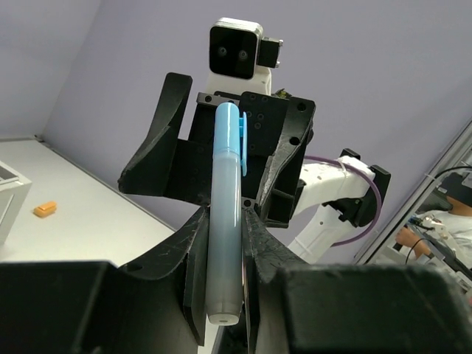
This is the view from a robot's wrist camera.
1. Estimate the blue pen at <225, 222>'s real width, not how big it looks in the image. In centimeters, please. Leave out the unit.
1.4
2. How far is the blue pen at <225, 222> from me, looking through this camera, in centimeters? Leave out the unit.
12.5
